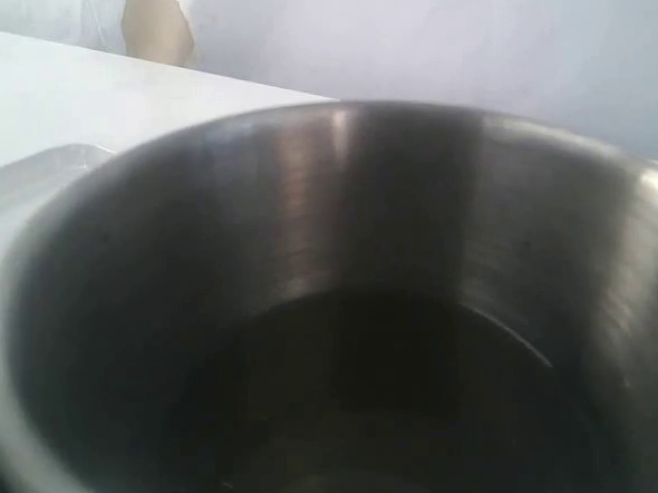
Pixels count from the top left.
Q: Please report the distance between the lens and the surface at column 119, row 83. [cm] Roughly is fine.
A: roughly 53 cm
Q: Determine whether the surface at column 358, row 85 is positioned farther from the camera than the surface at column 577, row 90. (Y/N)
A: Y
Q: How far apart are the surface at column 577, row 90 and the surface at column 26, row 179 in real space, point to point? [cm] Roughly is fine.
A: roughly 41 cm
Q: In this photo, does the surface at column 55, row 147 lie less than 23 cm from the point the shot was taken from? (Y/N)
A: N
